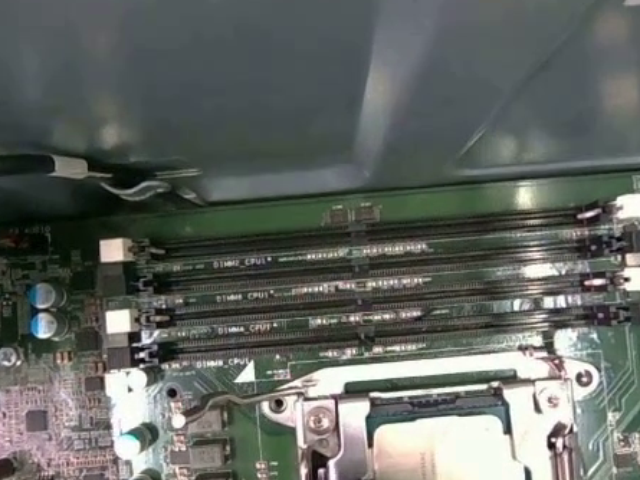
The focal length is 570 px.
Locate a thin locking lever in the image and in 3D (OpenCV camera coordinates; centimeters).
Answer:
(235,400), at (-2.6, 4.9, 17.1)

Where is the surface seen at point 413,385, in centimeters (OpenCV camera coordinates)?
(2.8, 4.4, 17.0)

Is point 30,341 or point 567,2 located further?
point 30,341

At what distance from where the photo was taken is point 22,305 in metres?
0.17

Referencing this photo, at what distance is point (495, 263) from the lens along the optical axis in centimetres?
17.5

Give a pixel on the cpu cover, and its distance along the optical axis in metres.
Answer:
(542, 453), 0.163 metres

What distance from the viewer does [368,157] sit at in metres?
0.15

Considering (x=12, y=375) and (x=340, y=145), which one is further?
(x=12, y=375)

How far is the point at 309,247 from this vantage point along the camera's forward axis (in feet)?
0.58

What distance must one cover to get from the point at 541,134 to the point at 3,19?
0.12 metres

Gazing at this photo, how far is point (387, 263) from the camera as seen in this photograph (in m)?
0.17

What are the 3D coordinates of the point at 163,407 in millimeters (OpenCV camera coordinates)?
(-48, 51, 171)

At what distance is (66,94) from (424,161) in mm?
91

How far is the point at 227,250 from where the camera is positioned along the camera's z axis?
0.576ft

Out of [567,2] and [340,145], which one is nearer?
[567,2]

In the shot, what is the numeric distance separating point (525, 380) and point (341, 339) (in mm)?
56

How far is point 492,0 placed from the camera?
78mm

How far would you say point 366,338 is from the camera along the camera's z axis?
173 mm

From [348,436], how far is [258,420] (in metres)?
0.03
